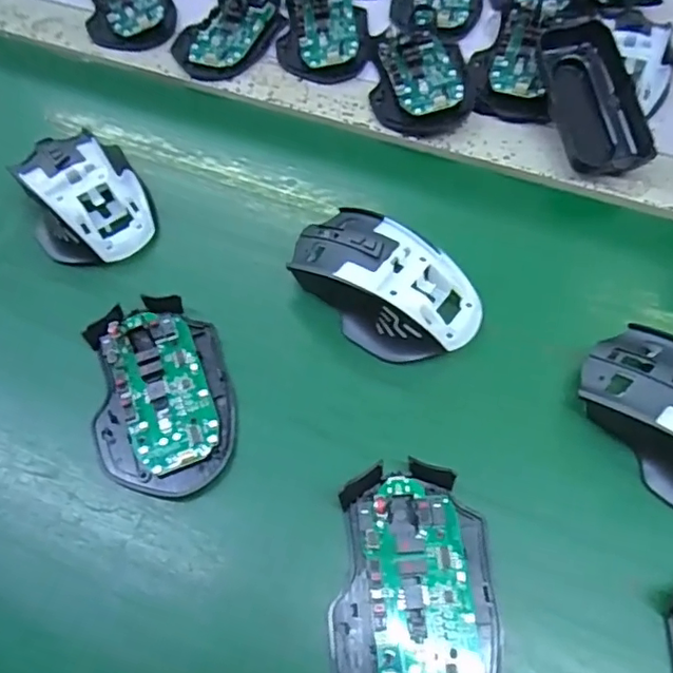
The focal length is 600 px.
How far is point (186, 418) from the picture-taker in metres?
0.320

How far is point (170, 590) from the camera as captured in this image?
0.934 feet

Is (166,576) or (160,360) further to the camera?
(160,360)

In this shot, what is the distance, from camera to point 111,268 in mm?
380

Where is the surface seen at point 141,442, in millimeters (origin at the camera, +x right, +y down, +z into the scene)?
(-102, 55, 314)

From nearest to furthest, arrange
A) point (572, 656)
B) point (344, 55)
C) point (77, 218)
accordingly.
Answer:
point (572, 656)
point (77, 218)
point (344, 55)

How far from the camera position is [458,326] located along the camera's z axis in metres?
0.339

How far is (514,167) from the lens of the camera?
41.3cm

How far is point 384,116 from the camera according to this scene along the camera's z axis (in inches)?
17.28

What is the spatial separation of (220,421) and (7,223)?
0.722ft

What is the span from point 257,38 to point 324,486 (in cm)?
36.8

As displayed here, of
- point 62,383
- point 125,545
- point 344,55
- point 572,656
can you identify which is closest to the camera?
point 572,656

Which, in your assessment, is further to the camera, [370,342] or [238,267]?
[238,267]

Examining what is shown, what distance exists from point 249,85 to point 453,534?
36.1 centimetres

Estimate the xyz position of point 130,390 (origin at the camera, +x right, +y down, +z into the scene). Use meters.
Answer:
(-0.112, 0.029, 0.325)

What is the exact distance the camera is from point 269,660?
0.271 metres

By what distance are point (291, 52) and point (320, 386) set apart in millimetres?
297

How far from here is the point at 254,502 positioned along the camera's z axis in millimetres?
303

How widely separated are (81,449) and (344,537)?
5.79 inches

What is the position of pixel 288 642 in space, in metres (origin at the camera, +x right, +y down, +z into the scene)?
(-0.022, 0.140, 0.274)

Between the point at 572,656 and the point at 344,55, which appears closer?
the point at 572,656

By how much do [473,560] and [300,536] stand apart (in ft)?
0.273

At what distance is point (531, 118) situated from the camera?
42.6 cm
